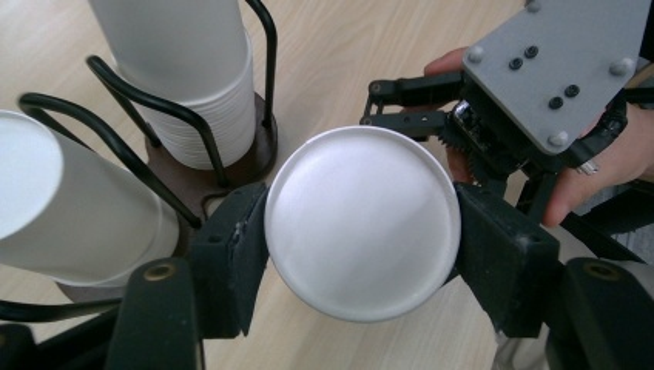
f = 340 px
Tell me the distance from the viewpoint to the spot at pixel [125, 222]. Roughly is fine. -> It's about 176 mm away.
How far away does the single white paper cup near [363, 222] sit from the point where this was shot? Roughly is fine. -> The single white paper cup near [363, 222] sits about 88 mm away.
Looking at this photo, what's the depth of the spot at pixel [341, 50]? Roughly is fine. -> I'd estimate 345 mm.
How far from the camera would you say the spot at pixel [583, 33] is? Roughly is fine. -> 123 mm or so.
